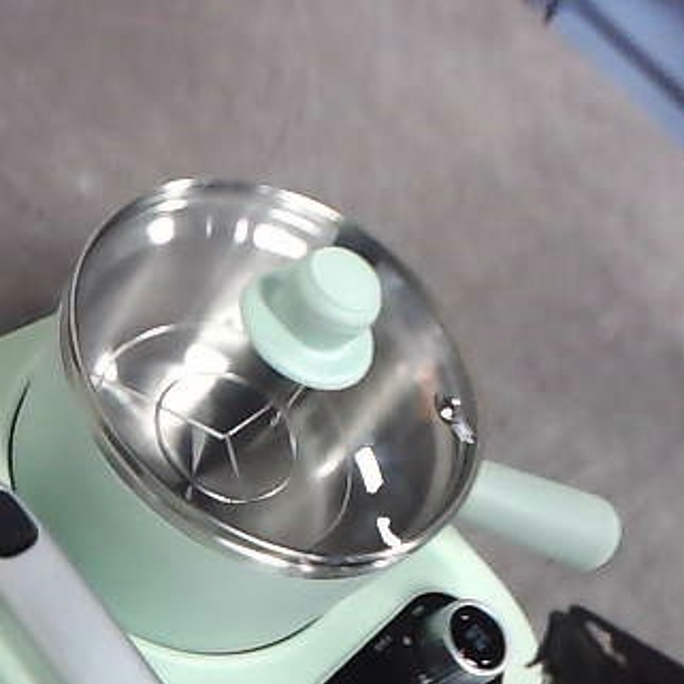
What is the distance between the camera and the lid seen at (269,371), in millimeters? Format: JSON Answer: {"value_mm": 331}
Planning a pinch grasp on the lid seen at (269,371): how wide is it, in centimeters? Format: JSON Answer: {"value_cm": 15.1}
